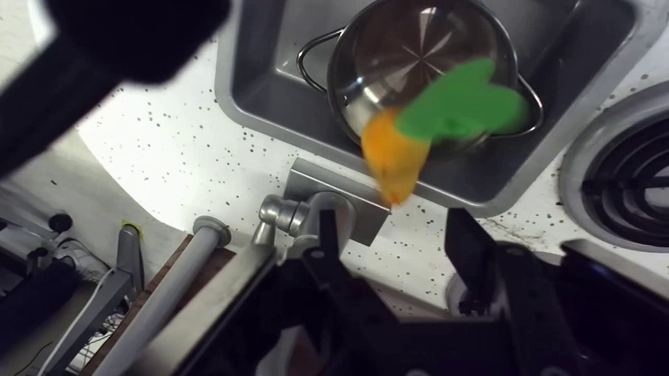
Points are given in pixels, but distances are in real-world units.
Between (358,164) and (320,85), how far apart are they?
0.084m

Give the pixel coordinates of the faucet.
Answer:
[344,204]

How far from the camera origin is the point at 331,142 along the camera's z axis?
0.307 meters

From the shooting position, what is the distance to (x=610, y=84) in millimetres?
221

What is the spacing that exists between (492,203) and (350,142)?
12.1 cm

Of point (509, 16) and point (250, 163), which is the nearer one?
point (509, 16)

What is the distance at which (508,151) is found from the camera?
0.290 metres

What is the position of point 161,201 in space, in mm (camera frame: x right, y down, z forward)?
(-220, 15, 486)

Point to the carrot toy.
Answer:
(425, 122)

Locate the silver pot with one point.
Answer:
(413, 57)

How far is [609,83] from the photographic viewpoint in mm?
221

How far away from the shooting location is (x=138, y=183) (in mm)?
471

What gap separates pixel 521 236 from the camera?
0.334 m

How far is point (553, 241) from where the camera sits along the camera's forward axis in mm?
328

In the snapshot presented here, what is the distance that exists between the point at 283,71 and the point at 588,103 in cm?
23.5

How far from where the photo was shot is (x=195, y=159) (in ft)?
1.376

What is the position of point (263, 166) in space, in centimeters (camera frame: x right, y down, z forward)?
(-7.4, -2.4, 39.7)

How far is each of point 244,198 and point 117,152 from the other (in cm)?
15.6
